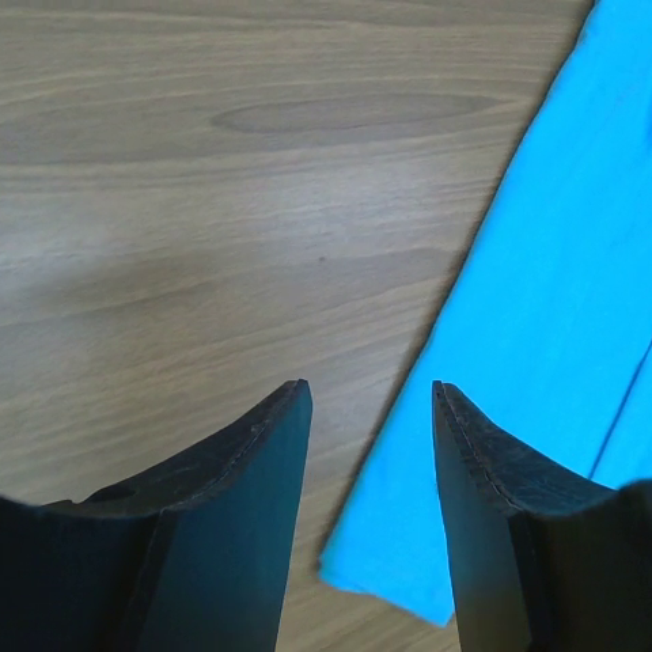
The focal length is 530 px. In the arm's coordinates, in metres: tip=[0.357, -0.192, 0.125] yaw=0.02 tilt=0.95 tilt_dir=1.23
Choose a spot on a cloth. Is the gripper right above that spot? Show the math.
Cloth: at (591, 326)
Going straight down, the gripper lands at: (273, 363)
Error right in the picture ≈ 0.202 m
Error up in the picture ≈ 0.014 m
Picture right, in the arm's axes = (cos(yaw), sin(yaw)) = (cos(0.02), sin(0.02)) = (1.000, 0.020)
Picture up, in the arm's axes = (-sin(yaw), cos(yaw)) = (-0.020, 1.000)
Move = error right × picture right + error up × picture up = 0.202 × (1.000, 0.020) + 0.014 × (-0.020, 1.000) = (0.202, 0.018) m
Goal = tip + move = (0.357, -0.192) + (0.202, 0.018) = (0.559, -0.174) m
Length of the move = √(0.202² + 0.018²) = 0.203 m
Lined up (within 0.02 m)? 0.203 ≥ 0.02, so no
